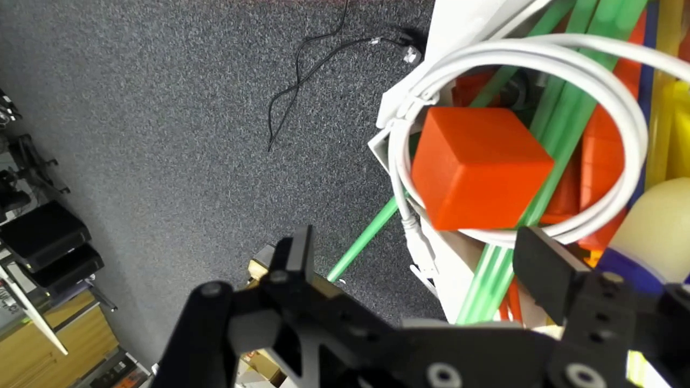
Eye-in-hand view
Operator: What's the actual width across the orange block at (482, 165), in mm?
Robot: 72 mm.
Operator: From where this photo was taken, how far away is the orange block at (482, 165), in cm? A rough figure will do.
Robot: 17 cm.
